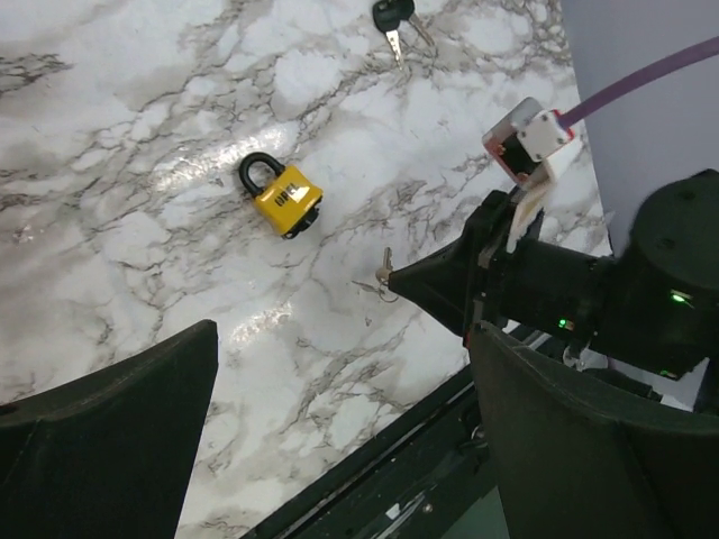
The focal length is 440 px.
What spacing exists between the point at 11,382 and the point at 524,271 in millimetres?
334

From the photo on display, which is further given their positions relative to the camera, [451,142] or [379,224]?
[451,142]

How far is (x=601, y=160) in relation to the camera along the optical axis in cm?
64.0

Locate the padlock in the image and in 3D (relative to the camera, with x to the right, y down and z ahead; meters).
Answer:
[287,198], at (-0.059, -0.060, 0.344)

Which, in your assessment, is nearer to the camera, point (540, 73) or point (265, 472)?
point (265, 472)

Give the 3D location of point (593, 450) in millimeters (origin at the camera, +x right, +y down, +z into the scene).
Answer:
(37, 28, 69)

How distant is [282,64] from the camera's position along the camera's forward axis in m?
0.364

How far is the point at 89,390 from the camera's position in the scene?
8.7 cm

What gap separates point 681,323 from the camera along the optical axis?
202 millimetres

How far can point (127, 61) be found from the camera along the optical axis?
0.305 meters

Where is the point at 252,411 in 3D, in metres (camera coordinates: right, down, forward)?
(-0.092, 0.114, 0.367)

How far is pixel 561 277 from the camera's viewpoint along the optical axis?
0.262 metres

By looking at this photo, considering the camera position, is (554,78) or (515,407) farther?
(554,78)

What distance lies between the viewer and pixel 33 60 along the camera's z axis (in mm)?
277

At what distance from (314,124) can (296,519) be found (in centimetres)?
35.4

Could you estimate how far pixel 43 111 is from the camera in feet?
0.924

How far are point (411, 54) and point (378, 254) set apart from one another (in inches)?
7.92

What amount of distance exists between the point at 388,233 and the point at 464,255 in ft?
0.491
